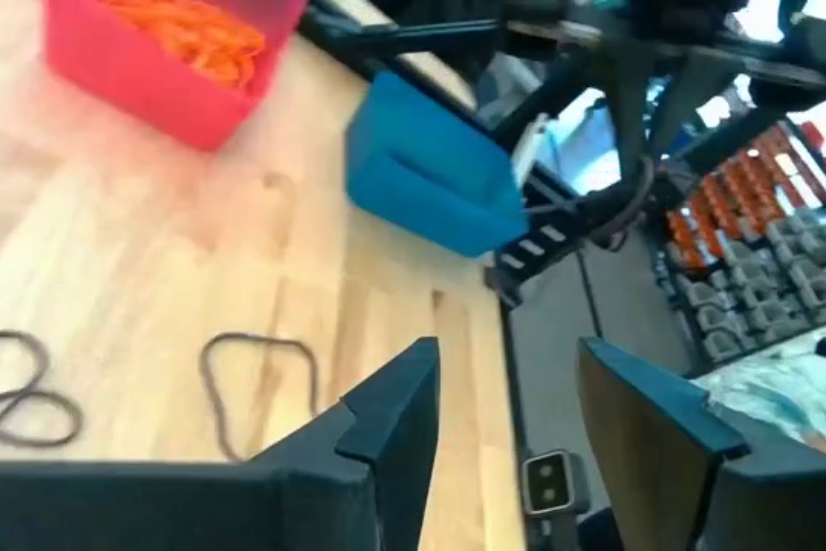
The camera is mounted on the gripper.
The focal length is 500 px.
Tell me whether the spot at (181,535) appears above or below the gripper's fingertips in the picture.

Below

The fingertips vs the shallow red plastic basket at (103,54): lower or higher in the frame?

Lower

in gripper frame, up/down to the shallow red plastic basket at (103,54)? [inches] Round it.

Up: 3in

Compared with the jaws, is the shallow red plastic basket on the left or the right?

Left

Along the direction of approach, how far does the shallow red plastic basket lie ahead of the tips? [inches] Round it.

9in

